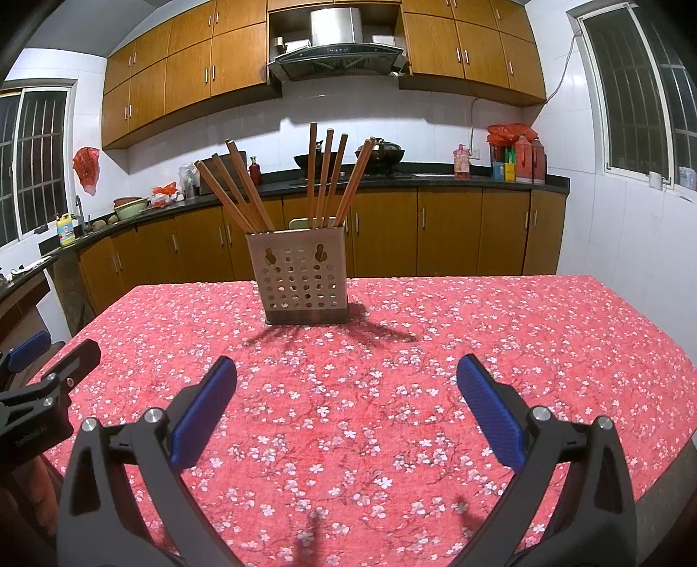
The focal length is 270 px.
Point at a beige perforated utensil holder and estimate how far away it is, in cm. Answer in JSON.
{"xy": [299, 266], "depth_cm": 36.0}
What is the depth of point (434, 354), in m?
0.32
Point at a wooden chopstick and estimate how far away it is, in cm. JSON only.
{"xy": [240, 168], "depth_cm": 29.2}
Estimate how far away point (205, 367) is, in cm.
30.8
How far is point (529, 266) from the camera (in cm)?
159.3
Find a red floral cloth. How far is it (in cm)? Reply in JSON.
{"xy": [347, 449], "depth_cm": 20.4}
